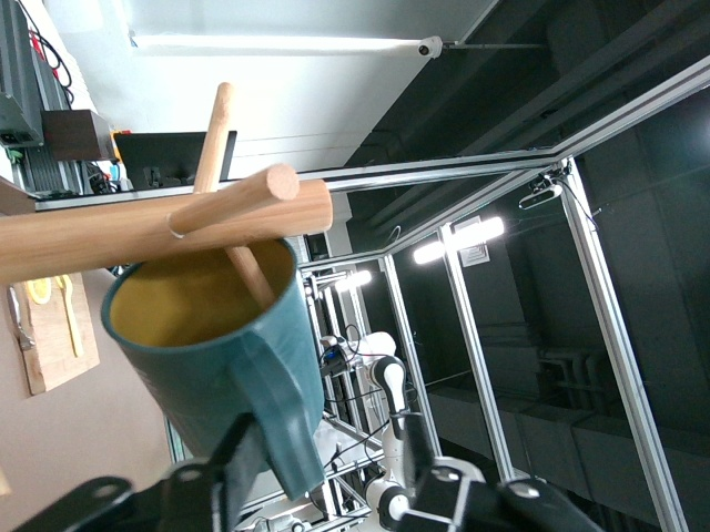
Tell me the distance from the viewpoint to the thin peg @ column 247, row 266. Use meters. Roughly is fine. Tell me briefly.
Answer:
0.19 m from the camera.
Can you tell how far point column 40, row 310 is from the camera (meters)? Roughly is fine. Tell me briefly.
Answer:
I'd estimate 0.62 m.
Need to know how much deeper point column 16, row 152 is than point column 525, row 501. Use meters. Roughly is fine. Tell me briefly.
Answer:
0.63 m, approximately.
